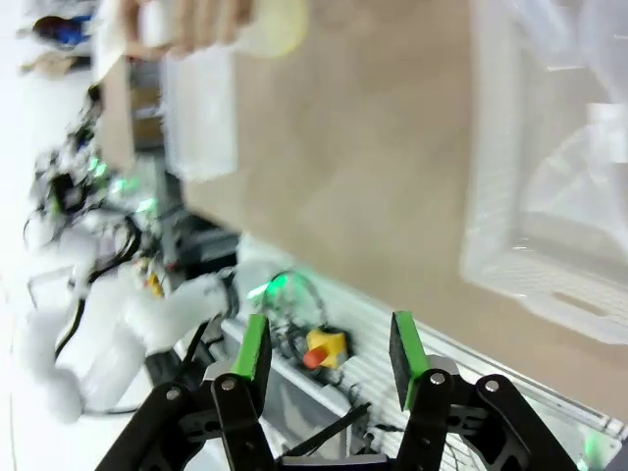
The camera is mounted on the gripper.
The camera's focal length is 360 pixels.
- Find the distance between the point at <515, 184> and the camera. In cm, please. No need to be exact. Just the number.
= 31
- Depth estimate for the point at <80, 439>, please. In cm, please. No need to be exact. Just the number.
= 215
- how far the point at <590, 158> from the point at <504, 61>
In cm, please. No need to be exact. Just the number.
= 12
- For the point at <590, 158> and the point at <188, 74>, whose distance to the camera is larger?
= point at <188, 74>
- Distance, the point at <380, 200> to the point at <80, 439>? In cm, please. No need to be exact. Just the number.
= 315
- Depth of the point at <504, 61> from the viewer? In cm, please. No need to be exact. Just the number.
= 28
